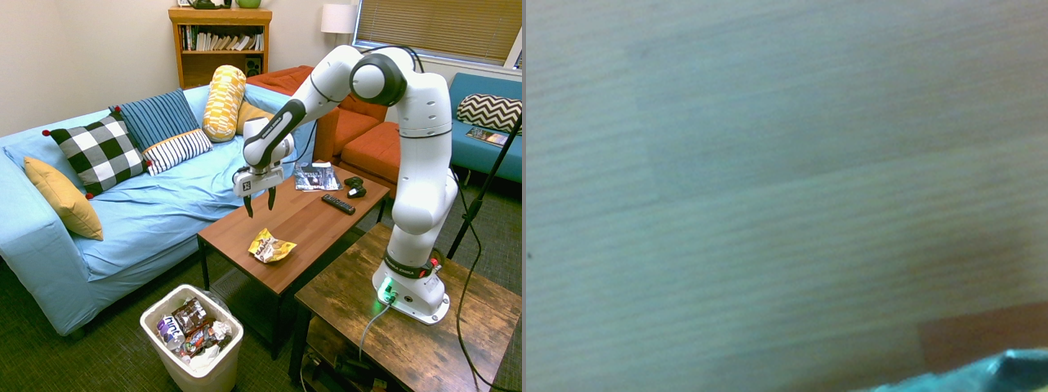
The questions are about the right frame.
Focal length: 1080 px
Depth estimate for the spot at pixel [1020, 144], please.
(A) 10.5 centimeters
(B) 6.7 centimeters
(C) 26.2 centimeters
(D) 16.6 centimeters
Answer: C
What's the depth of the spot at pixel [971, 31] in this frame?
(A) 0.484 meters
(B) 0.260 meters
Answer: B
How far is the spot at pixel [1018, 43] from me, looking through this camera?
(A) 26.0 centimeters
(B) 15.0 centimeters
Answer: A
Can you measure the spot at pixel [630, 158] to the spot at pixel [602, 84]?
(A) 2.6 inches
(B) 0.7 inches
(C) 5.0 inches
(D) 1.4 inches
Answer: B
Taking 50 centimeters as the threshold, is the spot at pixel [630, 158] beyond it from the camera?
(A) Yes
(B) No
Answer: B
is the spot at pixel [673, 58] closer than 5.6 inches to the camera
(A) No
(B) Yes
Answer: A
